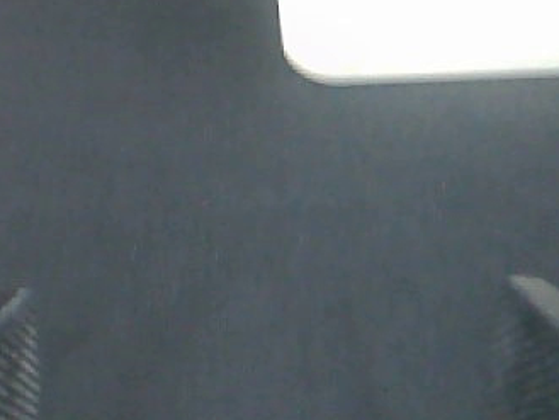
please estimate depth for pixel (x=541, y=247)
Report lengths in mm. 425 millimeters
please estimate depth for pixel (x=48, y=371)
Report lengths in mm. 385 millimeters
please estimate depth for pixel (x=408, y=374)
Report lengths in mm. 387 millimeters
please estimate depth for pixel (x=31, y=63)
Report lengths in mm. 487 millimeters
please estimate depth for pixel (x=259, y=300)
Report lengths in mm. 406 millimeters
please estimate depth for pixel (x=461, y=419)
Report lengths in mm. 378 millimeters
